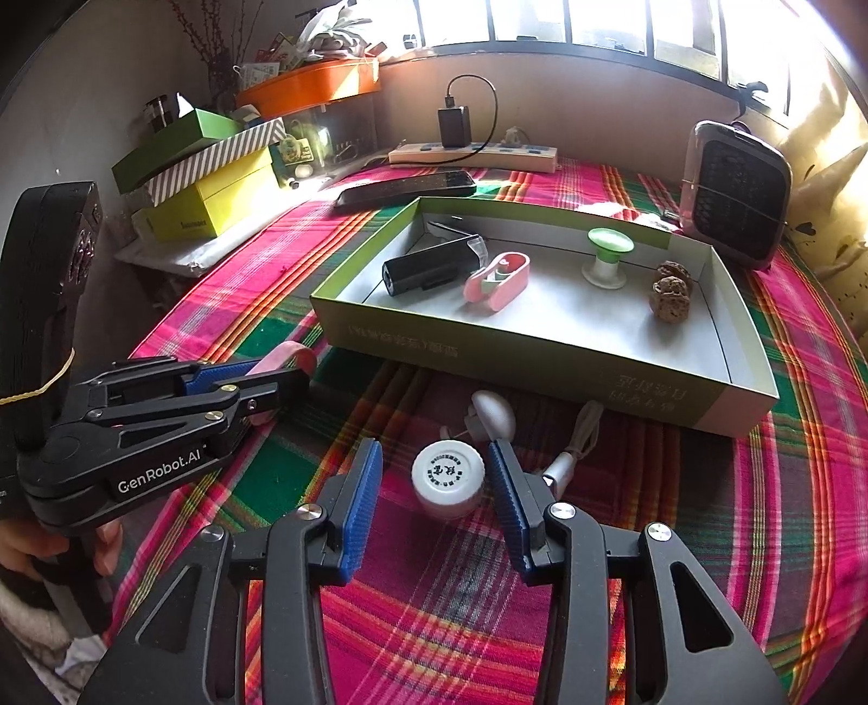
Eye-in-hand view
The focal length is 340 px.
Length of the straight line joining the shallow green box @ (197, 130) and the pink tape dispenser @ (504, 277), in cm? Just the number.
38.3
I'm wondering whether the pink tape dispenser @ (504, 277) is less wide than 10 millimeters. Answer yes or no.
no
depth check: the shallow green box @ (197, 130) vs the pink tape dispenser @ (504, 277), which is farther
shallow green box
